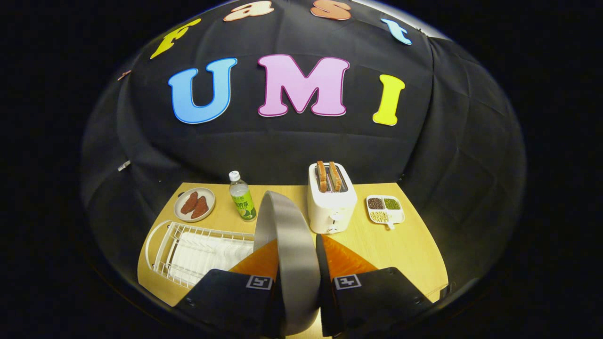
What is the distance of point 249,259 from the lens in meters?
0.090

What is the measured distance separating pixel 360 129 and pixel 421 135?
0.467 m

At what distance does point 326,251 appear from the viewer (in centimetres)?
10.6

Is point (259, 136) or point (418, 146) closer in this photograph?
point (259, 136)

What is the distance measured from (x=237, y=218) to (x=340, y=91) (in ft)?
2.154

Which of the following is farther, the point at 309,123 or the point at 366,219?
the point at 309,123

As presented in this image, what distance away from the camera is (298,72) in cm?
43.4

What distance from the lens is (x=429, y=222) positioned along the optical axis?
0.703 meters

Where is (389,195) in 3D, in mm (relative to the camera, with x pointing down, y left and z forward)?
(99, -370, 604)

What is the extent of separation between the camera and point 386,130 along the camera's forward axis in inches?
25.65

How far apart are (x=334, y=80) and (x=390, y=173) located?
68.8cm

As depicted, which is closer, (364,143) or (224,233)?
(224,233)

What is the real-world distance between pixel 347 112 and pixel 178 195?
85.5cm

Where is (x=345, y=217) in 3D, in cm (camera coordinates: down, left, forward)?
(12.6, -10.5, 38.4)

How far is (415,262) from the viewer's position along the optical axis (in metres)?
0.310

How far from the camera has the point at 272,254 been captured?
100mm

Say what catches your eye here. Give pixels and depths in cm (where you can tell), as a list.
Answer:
- white wire dish rack (192, 250)
- wooden table (405, 254): 34.7 cm
- green drink bottle (241, 197): 39.3 cm
- grey plate (287, 245)
- white toaster (330, 200): 36.7 cm

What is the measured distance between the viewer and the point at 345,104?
543mm
